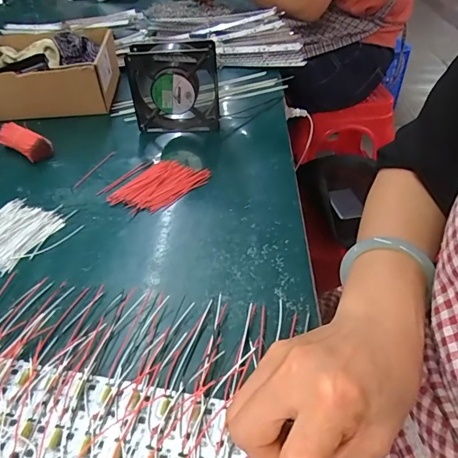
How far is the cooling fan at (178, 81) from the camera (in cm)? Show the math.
Opposite edges: (129, 86), (218, 87)
True size ≈ 12.5 cm
Size in the image = sqrt((218 - 129)^2 + (87 - 86)^2) = 89 px
Focal length ≈ 400 px
Depth = focal length * true size / size in the image = 400 * 12.5 / 89 = 56.2 cm
